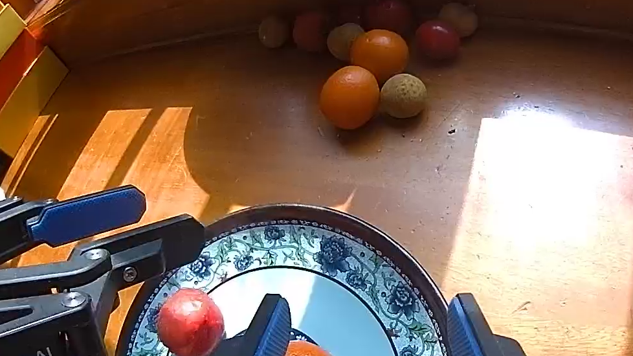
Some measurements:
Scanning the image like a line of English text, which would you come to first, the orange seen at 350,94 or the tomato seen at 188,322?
the tomato
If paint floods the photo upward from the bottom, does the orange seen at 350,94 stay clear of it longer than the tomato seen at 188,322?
yes
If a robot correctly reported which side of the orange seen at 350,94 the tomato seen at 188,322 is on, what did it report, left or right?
left
